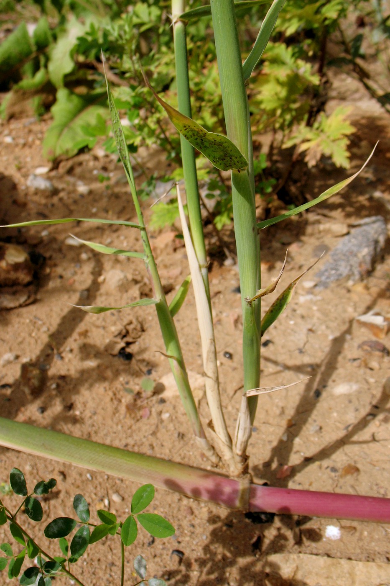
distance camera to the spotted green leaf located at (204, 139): 0.208 m
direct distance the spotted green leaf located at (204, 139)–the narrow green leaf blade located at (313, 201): 0.043 m
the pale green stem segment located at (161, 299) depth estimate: 0.259 m
